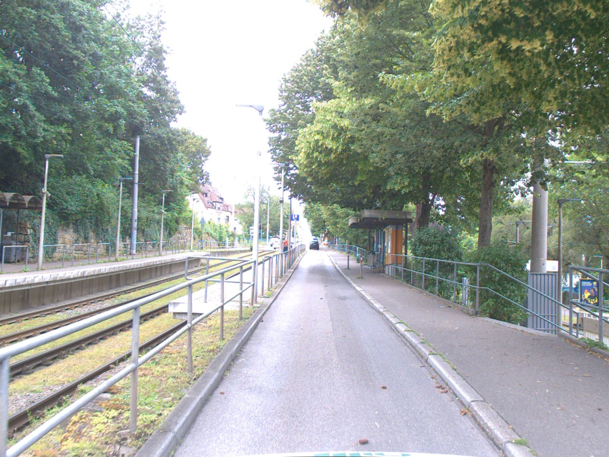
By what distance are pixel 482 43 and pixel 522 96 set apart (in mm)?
4153

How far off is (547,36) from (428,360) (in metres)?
3.89

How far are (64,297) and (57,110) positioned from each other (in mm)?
8220

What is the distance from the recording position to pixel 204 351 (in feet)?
25.7

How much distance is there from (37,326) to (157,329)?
3.06 m

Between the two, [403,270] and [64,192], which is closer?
[403,270]

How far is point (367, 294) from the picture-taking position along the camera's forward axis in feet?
56.2

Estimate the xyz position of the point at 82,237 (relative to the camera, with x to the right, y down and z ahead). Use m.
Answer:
(-11.92, 0.46, 33.52)

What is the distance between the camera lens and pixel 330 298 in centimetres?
1629

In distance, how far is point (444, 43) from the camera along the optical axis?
531 centimetres

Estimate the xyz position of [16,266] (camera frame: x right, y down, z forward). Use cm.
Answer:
(-1202, 149, 2619)

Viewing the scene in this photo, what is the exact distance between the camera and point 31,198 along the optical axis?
25.6 metres

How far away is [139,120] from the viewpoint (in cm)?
4301

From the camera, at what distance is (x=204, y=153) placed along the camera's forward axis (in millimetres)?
79818

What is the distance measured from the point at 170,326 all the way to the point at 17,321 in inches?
161

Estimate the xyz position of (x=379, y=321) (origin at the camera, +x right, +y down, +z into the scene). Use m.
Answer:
(1.34, 1.59, 10.97)

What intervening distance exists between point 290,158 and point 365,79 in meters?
15.6

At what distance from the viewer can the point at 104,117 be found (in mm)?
28828

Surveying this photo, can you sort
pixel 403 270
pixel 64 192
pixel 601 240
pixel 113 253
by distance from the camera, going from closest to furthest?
pixel 403 270
pixel 64 192
pixel 113 253
pixel 601 240

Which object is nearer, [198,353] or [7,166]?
[198,353]

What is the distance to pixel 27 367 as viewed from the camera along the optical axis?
434 inches

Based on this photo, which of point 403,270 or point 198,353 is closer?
point 198,353

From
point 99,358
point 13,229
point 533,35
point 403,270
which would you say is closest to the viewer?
point 533,35
